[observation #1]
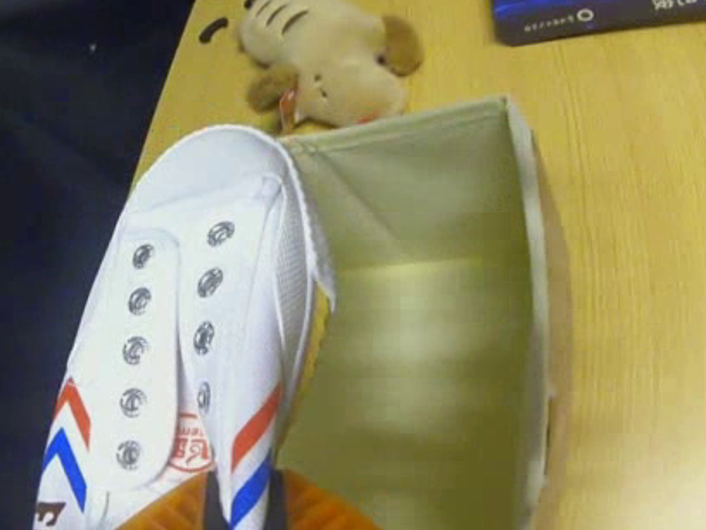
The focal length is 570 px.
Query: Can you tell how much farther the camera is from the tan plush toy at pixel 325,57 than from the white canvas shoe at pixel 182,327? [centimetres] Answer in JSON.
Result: {"result_cm": 29}
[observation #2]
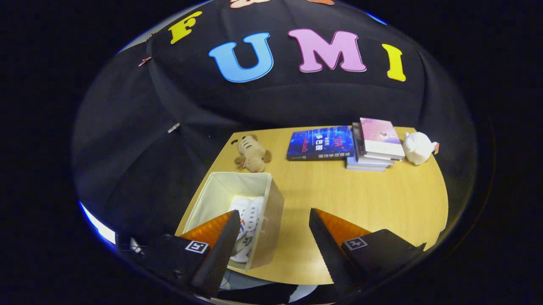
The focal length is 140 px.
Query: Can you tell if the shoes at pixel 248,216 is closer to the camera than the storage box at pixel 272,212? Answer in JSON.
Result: {"result": false}
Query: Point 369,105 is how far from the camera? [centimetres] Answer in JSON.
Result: {"result_cm": 62}
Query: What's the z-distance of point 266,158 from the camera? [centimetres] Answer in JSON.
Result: {"result_cm": 61}
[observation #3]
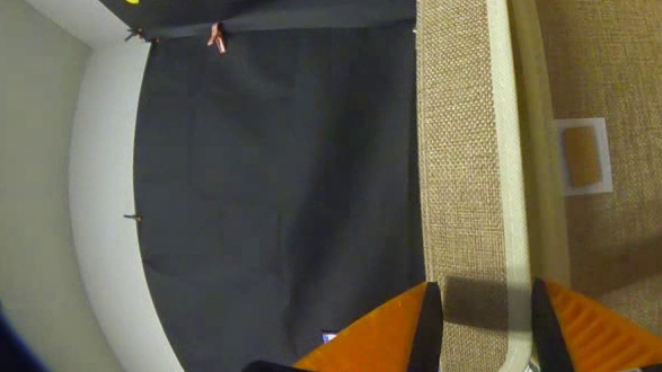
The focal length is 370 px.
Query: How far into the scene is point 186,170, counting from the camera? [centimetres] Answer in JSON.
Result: {"result_cm": 134}
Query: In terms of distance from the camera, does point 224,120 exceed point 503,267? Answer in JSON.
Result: {"result": true}
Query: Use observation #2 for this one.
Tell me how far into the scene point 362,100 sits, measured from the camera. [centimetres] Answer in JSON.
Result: {"result_cm": 61}
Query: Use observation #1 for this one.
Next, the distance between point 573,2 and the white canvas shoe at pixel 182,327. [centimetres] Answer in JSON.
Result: {"result_cm": 40}
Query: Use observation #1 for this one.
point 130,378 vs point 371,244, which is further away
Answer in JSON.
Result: {"result": "point 371,244"}
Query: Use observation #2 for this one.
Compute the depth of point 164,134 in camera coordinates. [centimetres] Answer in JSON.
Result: {"result_cm": 76}
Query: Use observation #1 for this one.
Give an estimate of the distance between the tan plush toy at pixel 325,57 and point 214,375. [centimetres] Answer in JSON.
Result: {"result_cm": 38}
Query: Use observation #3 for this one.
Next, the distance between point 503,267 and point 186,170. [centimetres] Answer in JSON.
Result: {"result_cm": 137}
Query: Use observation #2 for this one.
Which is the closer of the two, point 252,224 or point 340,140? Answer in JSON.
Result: {"result": "point 252,224"}
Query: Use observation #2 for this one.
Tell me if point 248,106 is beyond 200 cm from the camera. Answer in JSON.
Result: {"result": false}
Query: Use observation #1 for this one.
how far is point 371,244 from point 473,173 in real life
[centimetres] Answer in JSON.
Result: {"result_cm": 11}
